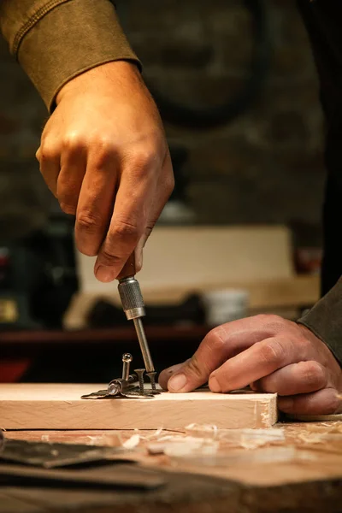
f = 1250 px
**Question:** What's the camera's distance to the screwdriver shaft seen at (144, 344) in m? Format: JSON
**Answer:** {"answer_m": 0.904}

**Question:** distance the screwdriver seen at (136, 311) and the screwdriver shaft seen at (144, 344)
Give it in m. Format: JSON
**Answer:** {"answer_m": 0.025}

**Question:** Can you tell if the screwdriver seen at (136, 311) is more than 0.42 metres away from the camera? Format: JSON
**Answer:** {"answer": true}

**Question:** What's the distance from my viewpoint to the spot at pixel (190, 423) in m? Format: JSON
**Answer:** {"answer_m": 0.830}

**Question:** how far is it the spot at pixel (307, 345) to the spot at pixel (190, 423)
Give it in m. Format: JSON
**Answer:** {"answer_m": 0.115}

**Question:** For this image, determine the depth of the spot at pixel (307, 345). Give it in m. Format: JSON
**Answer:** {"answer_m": 0.891}

